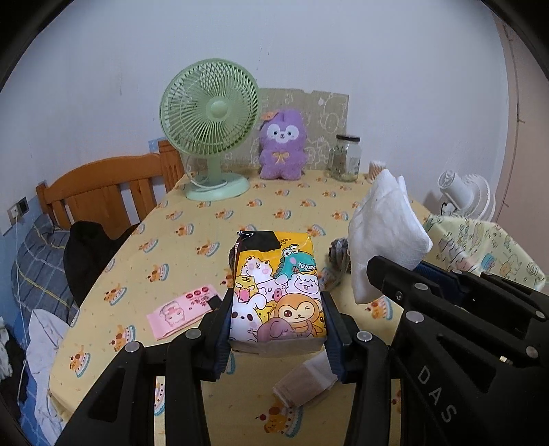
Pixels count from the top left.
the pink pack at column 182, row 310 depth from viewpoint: 209 millimetres
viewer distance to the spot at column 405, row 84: 503 millimetres
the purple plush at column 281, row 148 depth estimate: 549 millimetres
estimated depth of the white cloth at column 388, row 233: 114 millimetres
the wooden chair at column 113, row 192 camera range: 638 millimetres
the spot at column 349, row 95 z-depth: 549 millimetres
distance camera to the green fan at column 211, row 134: 364 millimetres
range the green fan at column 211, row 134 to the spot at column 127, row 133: 478 millimetres
